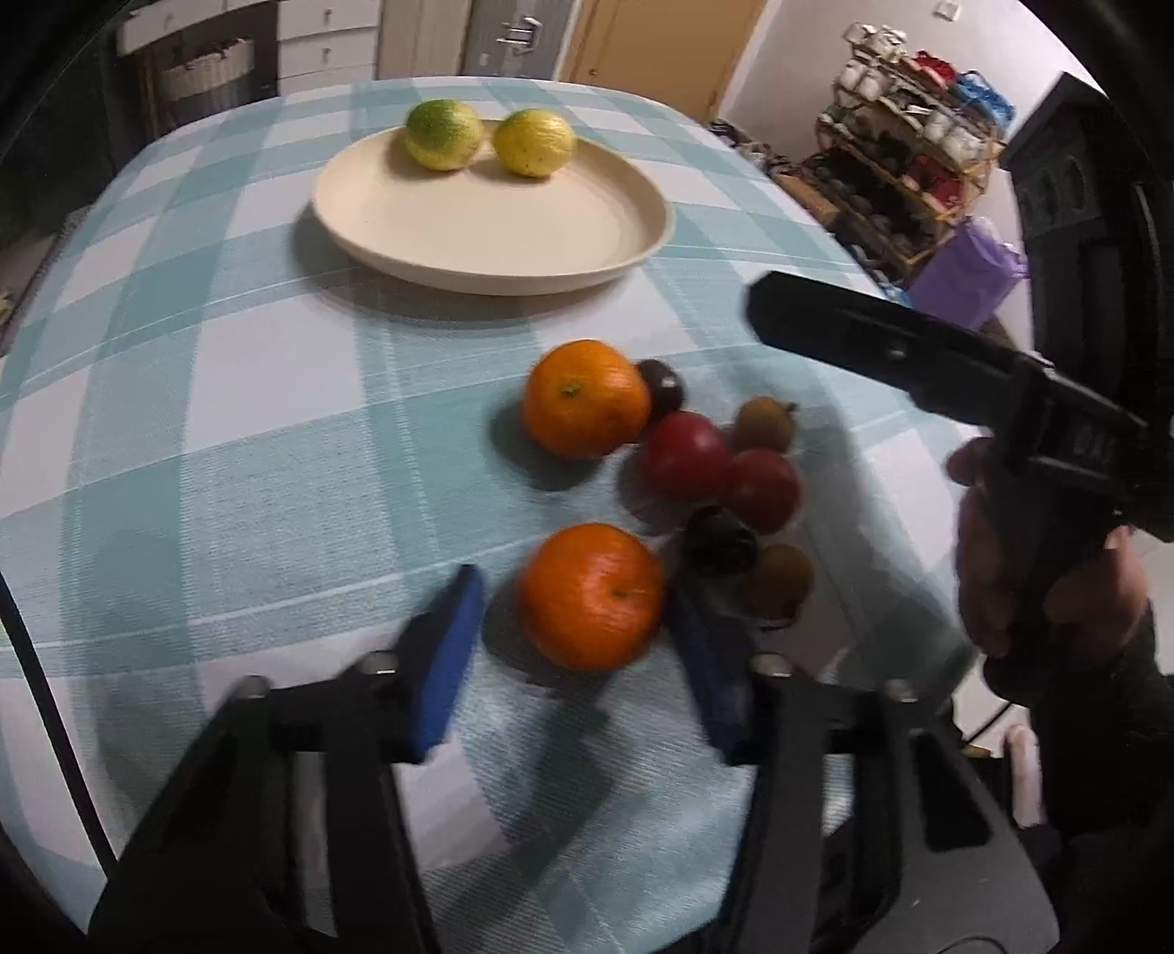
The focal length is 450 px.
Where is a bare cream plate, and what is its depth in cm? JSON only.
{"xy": [483, 230], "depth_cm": 23.8}
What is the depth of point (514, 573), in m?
0.15
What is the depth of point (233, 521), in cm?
12.9
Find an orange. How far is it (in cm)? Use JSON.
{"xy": [593, 584], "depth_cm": 11.9}
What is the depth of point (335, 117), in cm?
31.2
